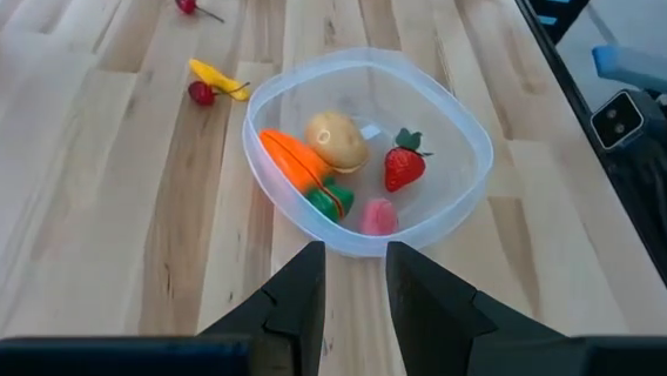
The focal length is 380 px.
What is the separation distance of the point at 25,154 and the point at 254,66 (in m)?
0.21

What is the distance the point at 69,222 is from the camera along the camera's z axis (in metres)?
0.27

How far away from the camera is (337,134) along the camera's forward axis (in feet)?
0.94

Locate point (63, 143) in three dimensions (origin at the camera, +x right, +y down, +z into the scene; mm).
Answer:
(-216, -35, 299)

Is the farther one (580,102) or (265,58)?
(580,102)

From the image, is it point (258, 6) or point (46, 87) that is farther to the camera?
point (258, 6)

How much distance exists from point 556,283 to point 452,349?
278mm

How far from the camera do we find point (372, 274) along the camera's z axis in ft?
0.90

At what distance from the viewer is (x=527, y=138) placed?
1.248ft

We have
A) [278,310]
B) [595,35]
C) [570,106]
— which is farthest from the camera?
[595,35]

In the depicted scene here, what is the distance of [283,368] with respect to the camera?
0.05 meters

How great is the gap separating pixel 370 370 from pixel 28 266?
0.23 meters

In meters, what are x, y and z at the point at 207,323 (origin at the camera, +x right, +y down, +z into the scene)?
(-0.081, 0.087, 0.241)

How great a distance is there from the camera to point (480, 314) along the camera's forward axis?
0.215ft

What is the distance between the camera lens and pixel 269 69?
1.249 ft

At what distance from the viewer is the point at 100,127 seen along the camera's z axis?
0.31 m

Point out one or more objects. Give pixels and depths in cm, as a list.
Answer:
- carrot (296, 161): 27.2 cm

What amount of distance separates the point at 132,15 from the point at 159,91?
4.70 inches
